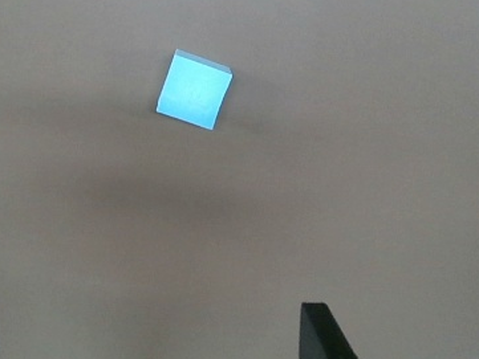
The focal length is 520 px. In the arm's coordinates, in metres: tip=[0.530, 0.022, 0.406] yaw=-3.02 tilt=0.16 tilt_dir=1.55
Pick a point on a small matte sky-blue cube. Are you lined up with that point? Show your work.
Small matte sky-blue cube: pixel (198, 80)
Spot straight below the gripper: (181, 90)
Offset right in the image ≈ 0.017 m
Offset up in the image ≈ 0.010 m
Image right, in the arm's axes = (cos(yaw), sin(yaw)) = (cos(-3.02), sin(-3.02)) = (-0.993, -0.121)
Image up, in the arm's axes = (-sin(yaw), cos(yaw)) = (0.121, -0.993)
Move = offset right × image right + offset up × image up = 0.017 × (-0.993, -0.121) + 0.010 × (0.121, -0.993) = (-0.016, -0.012) m
Goal = tip + move = (0.530, 0.022) + (-0.016, -0.012) = (0.514, 0.010) m
Length of the move = √((-0.016)² + (-0.012)²) = 0.02000 m
Lined up (within 0.02 m)? 0.02000 ≥ 0.02, so no
